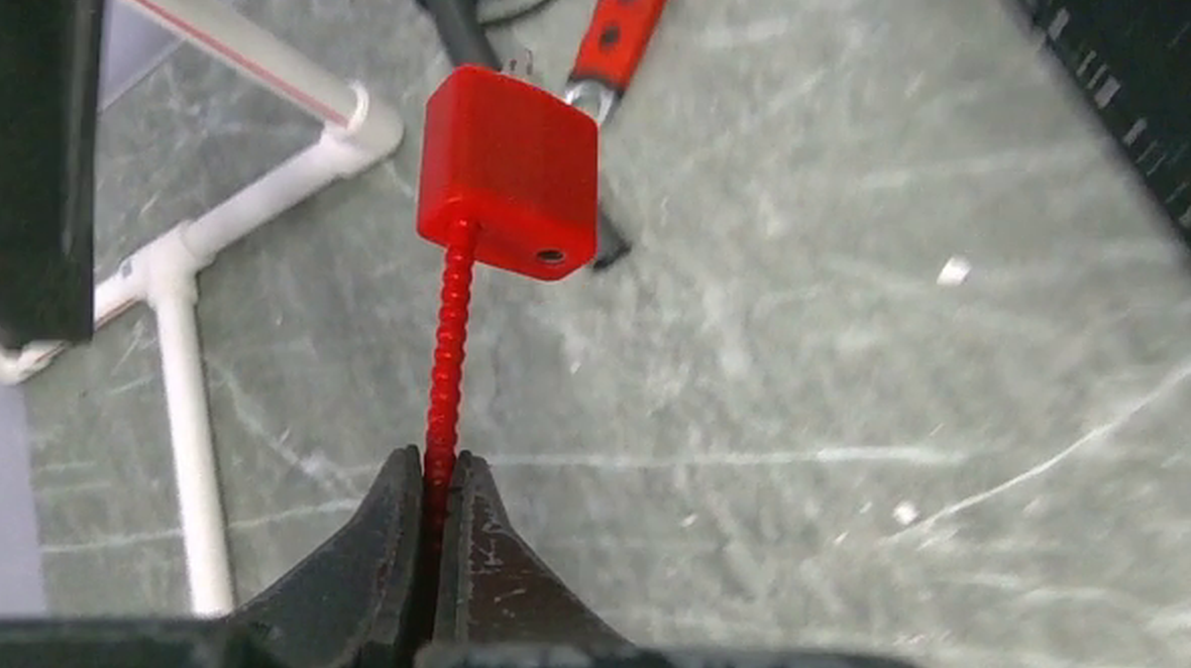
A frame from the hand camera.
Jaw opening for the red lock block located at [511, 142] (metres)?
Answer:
~0.034 metres
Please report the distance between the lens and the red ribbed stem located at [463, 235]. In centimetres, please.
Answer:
~15.6 centimetres
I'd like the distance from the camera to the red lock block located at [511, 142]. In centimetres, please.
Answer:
~16.2 centimetres
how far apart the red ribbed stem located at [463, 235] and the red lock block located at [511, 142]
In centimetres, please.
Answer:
~2.1 centimetres
